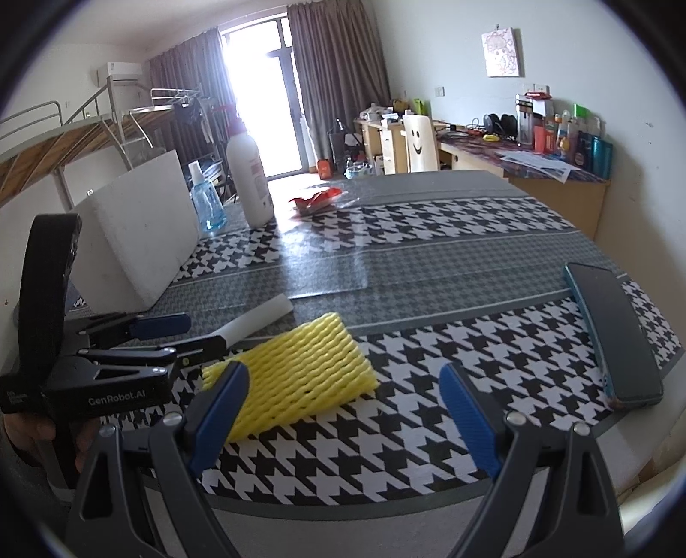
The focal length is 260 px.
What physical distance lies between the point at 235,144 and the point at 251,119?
371.0cm

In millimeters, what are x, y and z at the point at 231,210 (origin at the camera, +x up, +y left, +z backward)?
(166, 227, -481)

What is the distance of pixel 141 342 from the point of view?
0.694ft

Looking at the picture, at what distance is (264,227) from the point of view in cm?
37.2

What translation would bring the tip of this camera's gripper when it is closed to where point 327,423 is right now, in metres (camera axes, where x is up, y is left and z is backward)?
(-0.040, 0.010, -0.012)

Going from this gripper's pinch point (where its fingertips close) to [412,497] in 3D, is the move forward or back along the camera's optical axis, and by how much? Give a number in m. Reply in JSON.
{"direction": "back", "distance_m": 0.030}

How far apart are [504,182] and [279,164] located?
372.2 cm

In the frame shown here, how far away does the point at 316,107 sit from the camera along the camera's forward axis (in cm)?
289.5

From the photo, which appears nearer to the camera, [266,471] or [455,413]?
[455,413]

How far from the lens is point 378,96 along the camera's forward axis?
2.830 meters

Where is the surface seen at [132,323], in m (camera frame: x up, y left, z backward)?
(-0.025, 0.171, -0.162)

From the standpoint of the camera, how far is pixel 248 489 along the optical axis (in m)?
0.110

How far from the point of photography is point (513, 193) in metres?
0.372

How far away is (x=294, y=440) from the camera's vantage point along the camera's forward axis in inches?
5.27

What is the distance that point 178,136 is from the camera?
9.220ft

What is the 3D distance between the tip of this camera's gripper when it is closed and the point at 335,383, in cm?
2.4

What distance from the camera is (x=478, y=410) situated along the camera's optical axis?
0.075m

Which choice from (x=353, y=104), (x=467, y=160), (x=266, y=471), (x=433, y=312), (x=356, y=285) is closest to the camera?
(x=266, y=471)

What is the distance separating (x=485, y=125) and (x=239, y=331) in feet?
4.514

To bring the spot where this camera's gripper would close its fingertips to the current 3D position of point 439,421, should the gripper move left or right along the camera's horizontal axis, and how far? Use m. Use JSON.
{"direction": "right", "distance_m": 0.054}

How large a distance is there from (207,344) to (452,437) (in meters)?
0.166

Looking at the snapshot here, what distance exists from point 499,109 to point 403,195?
132.0 cm

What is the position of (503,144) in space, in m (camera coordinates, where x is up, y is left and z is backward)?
(0.598, -0.642, -0.790)

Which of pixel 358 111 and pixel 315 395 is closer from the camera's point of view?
pixel 315 395

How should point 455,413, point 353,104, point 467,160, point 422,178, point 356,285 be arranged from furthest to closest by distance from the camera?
point 353,104
point 467,160
point 422,178
point 356,285
point 455,413

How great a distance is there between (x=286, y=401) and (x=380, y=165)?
2559mm

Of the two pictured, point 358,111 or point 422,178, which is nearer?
point 422,178
